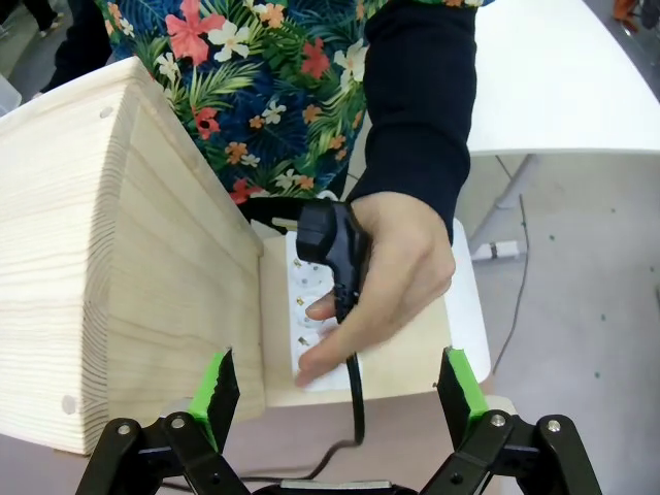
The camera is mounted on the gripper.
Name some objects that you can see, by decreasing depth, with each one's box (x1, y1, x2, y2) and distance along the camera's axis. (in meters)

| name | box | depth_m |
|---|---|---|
| white table | [468, 0, 660, 253] | 0.584 |
| white table | [444, 219, 491, 383] | 0.392 |
| white power strip | [286, 231, 350, 392] | 0.386 |
| wooden box | [0, 59, 450, 454] | 0.161 |

